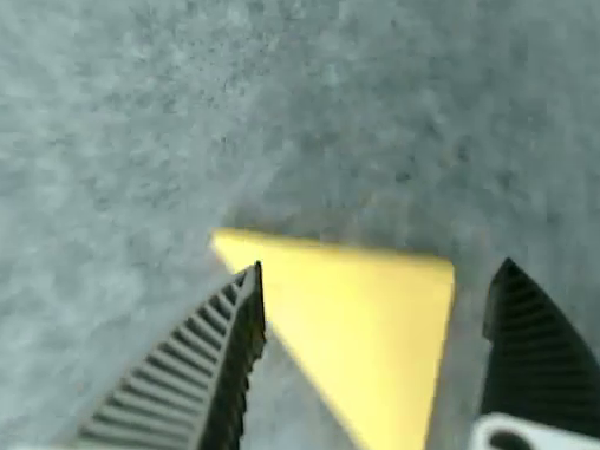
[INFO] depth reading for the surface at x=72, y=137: 16 centimetres.
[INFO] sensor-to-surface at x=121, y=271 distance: 16 centimetres.
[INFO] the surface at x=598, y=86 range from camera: 15 centimetres.
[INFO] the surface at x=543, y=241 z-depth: 15 centimetres.
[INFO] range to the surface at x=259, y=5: 15 centimetres.
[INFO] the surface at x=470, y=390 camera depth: 16 centimetres.
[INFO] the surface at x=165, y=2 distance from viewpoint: 16 centimetres.
